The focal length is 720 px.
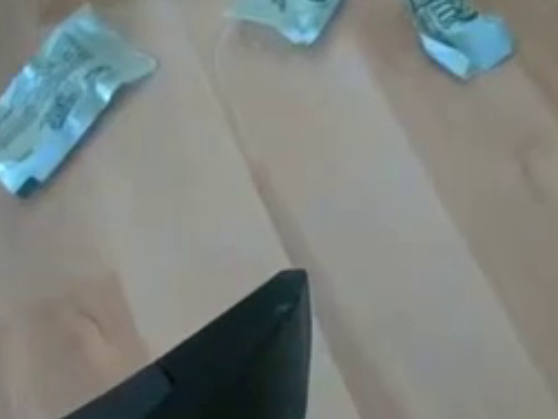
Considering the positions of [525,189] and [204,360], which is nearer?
[204,360]

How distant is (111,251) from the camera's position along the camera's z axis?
0.21 meters

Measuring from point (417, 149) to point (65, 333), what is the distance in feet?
0.36

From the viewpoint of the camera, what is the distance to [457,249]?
194 mm

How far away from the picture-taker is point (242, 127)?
21.8 centimetres

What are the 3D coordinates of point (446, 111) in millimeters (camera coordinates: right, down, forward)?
(51, -29, 211)

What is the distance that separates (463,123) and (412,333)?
66 mm

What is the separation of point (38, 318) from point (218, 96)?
0.08 m

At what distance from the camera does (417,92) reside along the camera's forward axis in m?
0.21

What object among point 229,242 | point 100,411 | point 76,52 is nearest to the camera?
point 100,411

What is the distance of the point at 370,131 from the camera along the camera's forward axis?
0.21 m

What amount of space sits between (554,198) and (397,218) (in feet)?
0.15

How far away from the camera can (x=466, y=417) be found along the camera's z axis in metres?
0.18

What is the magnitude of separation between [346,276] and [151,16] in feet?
0.36

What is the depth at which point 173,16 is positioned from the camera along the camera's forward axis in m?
0.24

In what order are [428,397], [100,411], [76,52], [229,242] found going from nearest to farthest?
[100,411] < [428,397] < [229,242] < [76,52]

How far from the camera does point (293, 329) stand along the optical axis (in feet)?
0.29

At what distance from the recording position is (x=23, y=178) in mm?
216

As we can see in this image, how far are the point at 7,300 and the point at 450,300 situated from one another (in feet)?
0.39

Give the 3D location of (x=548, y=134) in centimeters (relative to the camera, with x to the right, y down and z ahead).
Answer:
(8.0, -2.2, 20.3)

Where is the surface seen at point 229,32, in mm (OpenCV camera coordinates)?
(-15, -57, 234)

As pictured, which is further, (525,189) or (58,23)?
(58,23)
